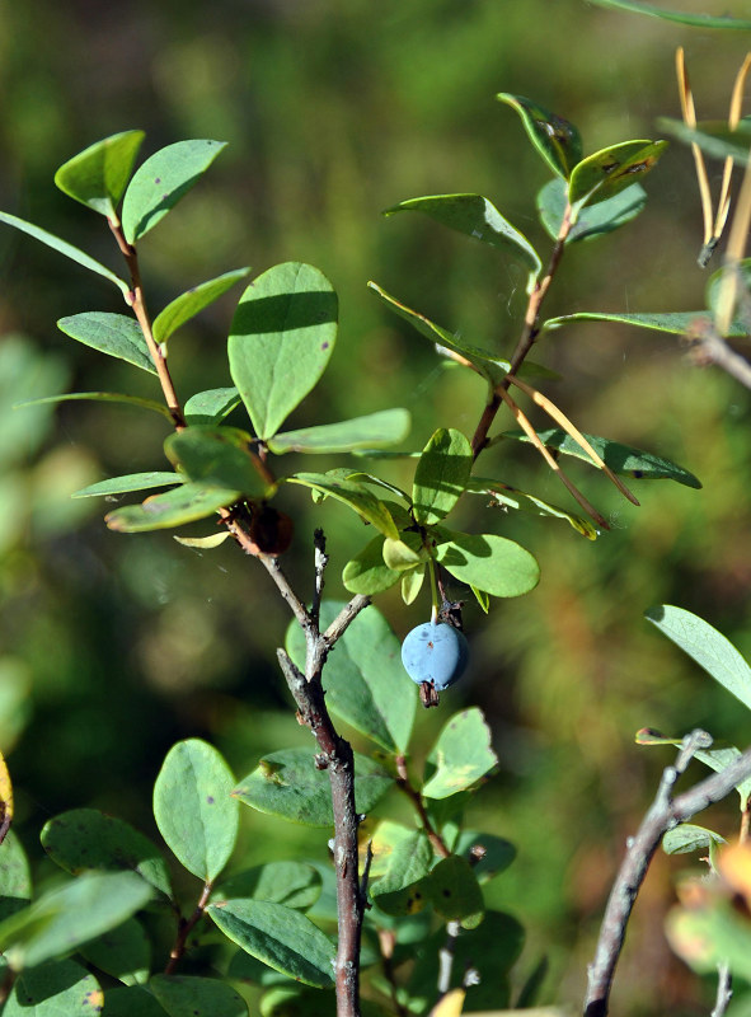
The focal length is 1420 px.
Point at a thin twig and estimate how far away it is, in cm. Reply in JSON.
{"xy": [187, 929], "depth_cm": 17.7}
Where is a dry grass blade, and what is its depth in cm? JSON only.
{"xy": [550, 459], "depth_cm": 16.9}
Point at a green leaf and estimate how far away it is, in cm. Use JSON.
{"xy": [615, 455], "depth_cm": 16.7}
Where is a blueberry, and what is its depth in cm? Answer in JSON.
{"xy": [435, 654], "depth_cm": 17.3}
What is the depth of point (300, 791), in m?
0.169
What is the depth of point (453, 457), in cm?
15.5
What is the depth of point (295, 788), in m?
0.169
